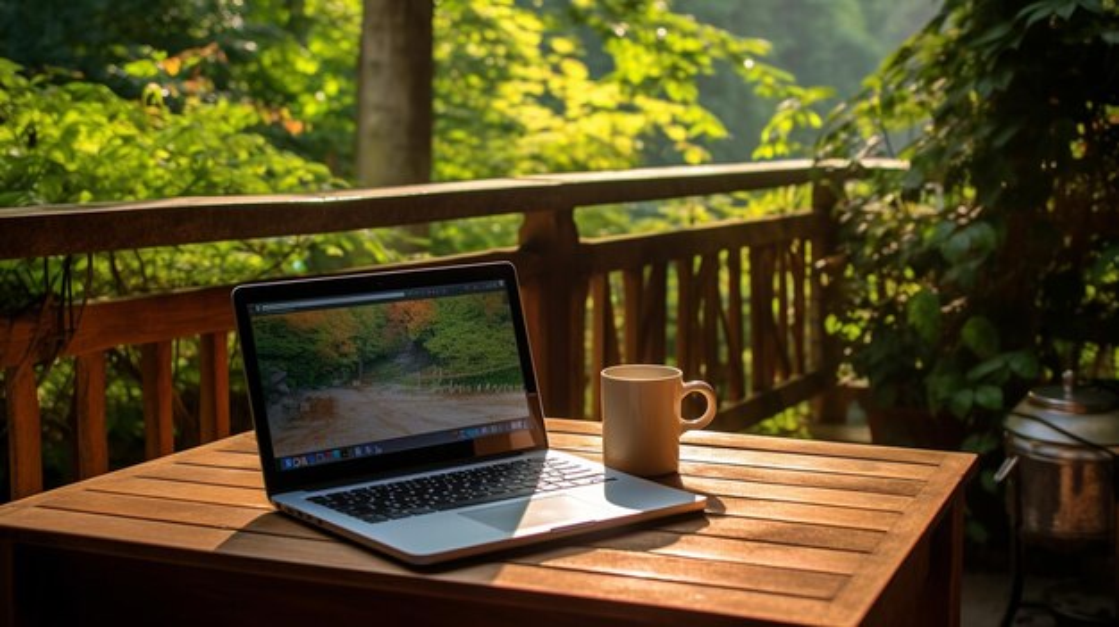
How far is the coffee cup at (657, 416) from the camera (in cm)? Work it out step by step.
Opposite edges: (600, 407), (717, 407)
Real span ~ 14.2 cm
Span in the image = 717 - 600 = 117 px
Focal length ~ 1470 px
Depth = focal length * real span / span in the image = 1470 * 14.2 / 117 = 178.4 cm
